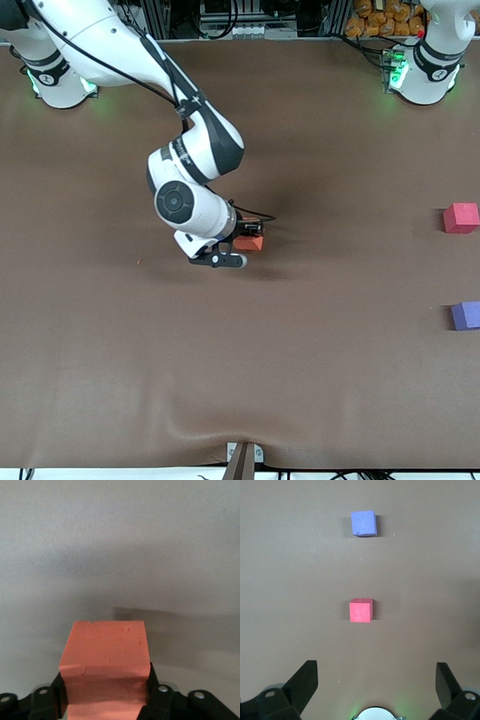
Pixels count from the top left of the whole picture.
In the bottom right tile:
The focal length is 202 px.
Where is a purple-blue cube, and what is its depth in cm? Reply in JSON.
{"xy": [363, 523], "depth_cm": 54.0}
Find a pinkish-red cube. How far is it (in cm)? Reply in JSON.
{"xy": [361, 611], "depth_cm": 58.9}
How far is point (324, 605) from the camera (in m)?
0.650
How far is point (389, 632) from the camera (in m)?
0.663
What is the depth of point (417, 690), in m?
0.705
